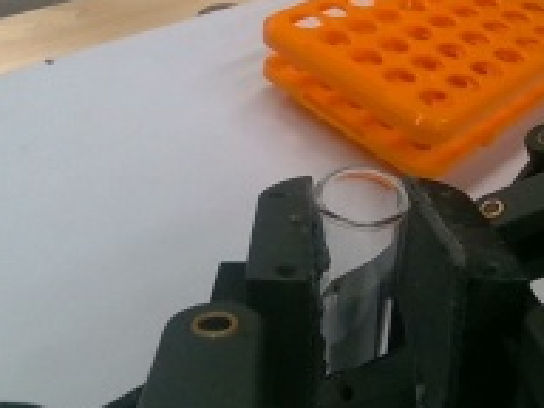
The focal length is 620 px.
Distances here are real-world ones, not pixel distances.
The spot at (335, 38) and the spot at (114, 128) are 129 millimeters apart.
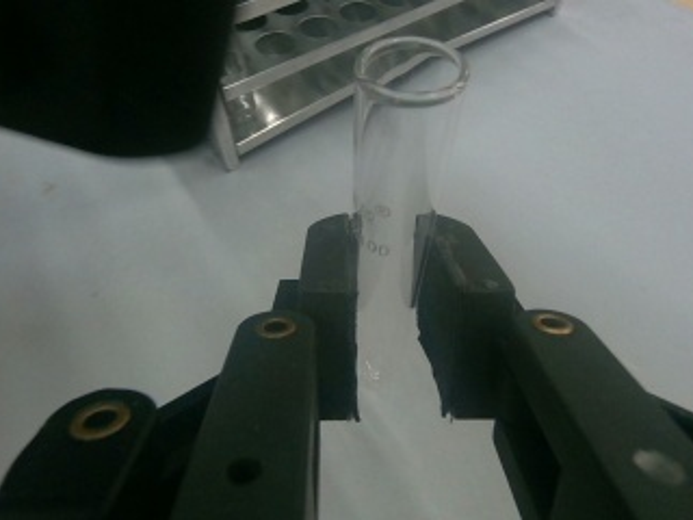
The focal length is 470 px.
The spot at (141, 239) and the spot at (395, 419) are 130 millimeters apart.
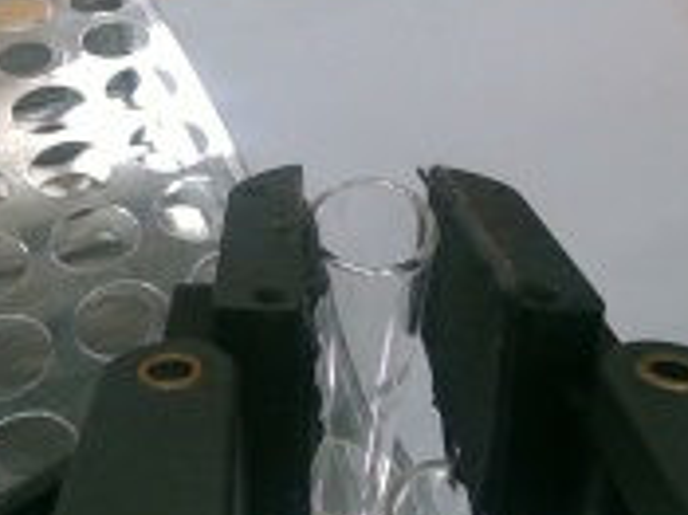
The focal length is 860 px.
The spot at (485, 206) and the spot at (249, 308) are 33 millimeters apart.
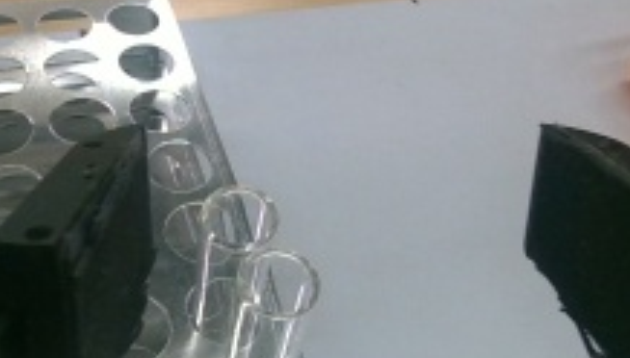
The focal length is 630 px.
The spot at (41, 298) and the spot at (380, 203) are 222 millimeters apart.
